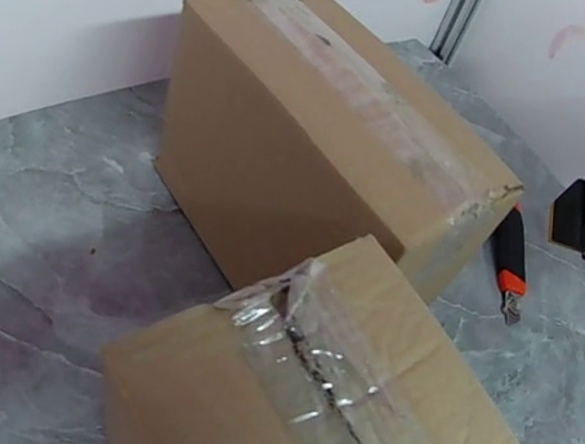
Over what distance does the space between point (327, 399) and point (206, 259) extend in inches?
9.50

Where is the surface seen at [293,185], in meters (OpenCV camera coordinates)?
(0.000, -0.020, 0.309)

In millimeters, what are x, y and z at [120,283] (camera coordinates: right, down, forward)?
(-124, 45, 379)

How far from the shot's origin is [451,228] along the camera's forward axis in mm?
276

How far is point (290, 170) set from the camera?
1.007ft

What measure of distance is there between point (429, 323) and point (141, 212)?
273 mm

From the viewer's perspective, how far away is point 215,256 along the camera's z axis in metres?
0.412

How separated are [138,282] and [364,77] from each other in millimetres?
215

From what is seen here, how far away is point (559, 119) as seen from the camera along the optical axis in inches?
28.31

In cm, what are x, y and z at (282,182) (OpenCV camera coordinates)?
(-0.6, -2.3, 31.7)

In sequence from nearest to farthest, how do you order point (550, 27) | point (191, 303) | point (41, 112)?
point (191, 303), point (41, 112), point (550, 27)

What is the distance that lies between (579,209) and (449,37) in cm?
47.2

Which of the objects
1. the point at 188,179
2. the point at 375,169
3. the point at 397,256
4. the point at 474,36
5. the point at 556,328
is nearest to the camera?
the point at 397,256

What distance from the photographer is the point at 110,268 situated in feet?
1.262

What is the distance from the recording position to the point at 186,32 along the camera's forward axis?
357mm

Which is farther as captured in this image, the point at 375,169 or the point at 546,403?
the point at 546,403

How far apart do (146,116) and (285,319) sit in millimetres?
348

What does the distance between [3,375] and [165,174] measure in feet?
0.702

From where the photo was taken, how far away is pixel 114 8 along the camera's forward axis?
1.433 ft

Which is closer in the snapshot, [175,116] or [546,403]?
[175,116]

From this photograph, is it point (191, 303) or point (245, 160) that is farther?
point (191, 303)

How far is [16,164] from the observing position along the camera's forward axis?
1.362ft

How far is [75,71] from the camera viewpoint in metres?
0.460
